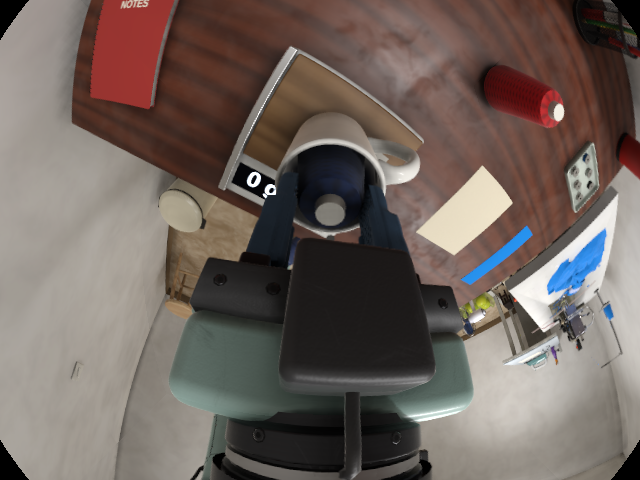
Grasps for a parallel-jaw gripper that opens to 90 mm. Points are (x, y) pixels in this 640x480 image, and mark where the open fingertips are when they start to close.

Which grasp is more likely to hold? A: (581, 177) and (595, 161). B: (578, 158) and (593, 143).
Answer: A

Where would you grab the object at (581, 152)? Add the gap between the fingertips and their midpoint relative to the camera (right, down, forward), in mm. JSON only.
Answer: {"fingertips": [[580, 164], [591, 137]], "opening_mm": 65, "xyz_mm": [505, -168, 186]}

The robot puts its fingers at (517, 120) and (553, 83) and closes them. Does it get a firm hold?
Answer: Yes

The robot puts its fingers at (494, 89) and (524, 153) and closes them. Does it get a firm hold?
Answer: No

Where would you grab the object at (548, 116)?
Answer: [[527, 129], [539, 70]]

